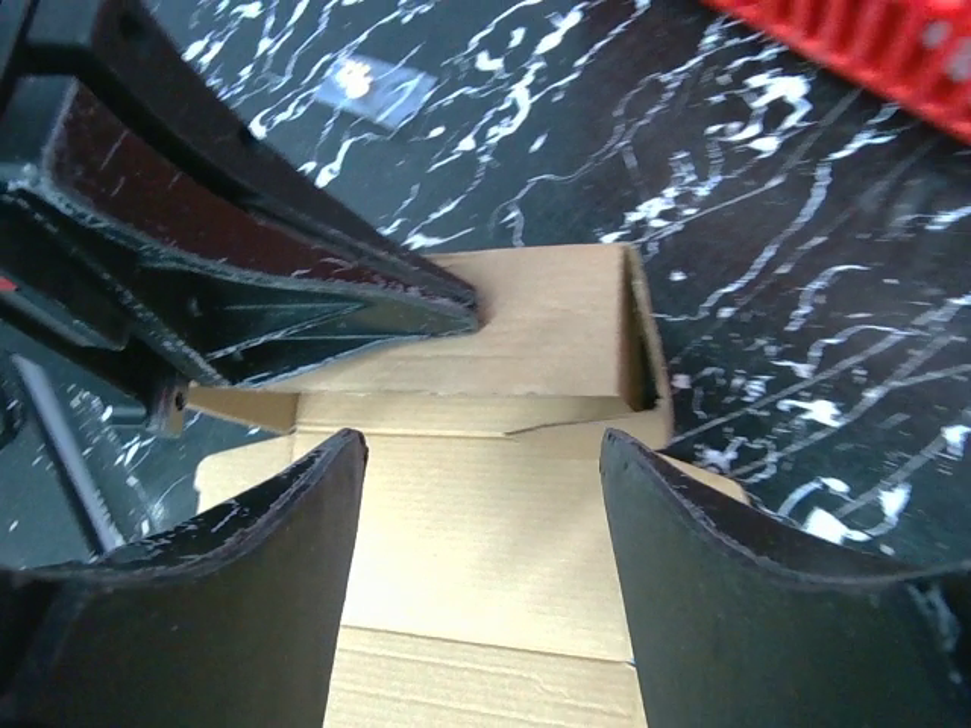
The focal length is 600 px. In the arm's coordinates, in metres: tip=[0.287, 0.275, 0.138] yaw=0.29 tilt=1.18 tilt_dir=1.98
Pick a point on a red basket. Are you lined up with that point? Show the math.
Red basket: at (905, 49)
Going straight down, the gripper lands at: (567, 490)
Gap right in the picture ≈ 0.142 m
Gap up in the picture ≈ 0.152 m
Picture right, in the arm's axes = (cos(yaw), sin(yaw)) = (cos(0.29), sin(0.29)) = (0.958, 0.286)
Picture up, in the arm's axes = (-sin(yaw), cos(yaw)) = (-0.286, 0.958)
Move = gap right · picture right + gap up · picture up = 0.142 · (0.958, 0.286) + 0.152 · (-0.286, 0.958) = (0.093, 0.186) m
New position = tip + move = (0.287, 0.275) + (0.093, 0.186) = (0.380, 0.461) m
Length of the move = √(0.093² + 0.186²) = 0.208 m
Lined up (within 0.02 m)? 0.208 ≥ 0.02, so no
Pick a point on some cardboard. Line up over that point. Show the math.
Cardboard: at (483, 610)
Going straight down, the gripper lands at: (567, 490)
Gap right in the picture ≈ -0.039 m
Gap up in the picture ≈ -0.051 m
Picture right, in the arm's axes = (cos(yaw), sin(yaw)) = (cos(0.29), sin(0.29)) = (0.958, 0.286)
Picture up, in the arm's axes = (-sin(yaw), cos(yaw)) = (-0.286, 0.958)
Move = gap right · picture right + gap up · picture up = -0.039 · (0.958, 0.286) + (-0.051) · (-0.286, 0.958) = (-0.023, -0.060) m
New position = tip + move = (0.287, 0.275) + (-0.023, -0.060) = (0.264, 0.215) m
Length of the move = √((-0.023)² + (-0.060)²) = 0.064 m
Lined up already (within 0.02 m)? 0.064 ≥ 0.02, so no
